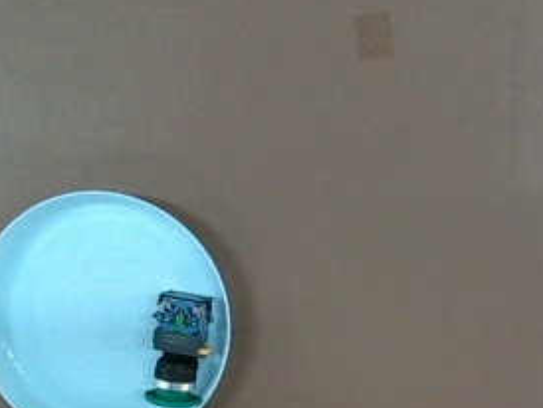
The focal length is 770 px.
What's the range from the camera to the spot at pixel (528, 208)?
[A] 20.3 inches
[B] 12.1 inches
A
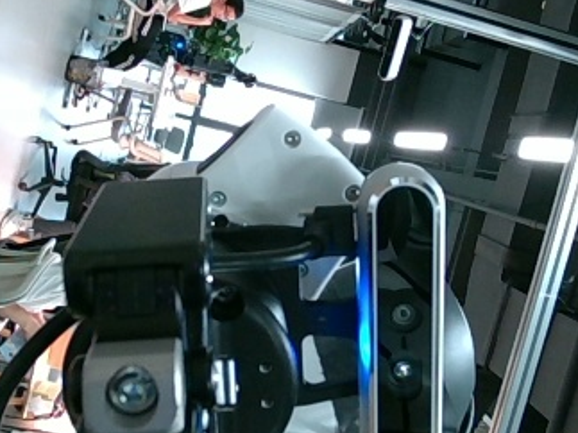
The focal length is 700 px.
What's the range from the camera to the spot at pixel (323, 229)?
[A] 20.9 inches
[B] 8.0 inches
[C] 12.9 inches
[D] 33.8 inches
C
